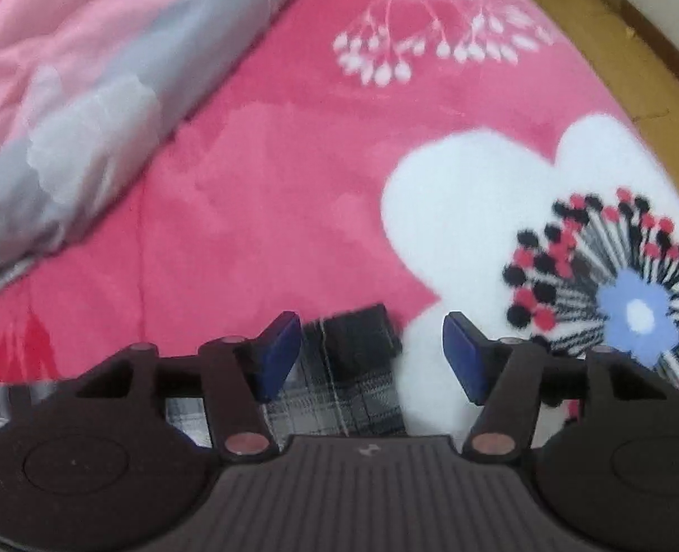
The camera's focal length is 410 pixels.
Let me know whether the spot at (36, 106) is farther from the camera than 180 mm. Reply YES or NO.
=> YES
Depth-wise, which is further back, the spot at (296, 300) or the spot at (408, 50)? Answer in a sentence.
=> The spot at (408, 50) sits farther back.
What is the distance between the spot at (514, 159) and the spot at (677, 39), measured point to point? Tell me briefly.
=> 992 mm
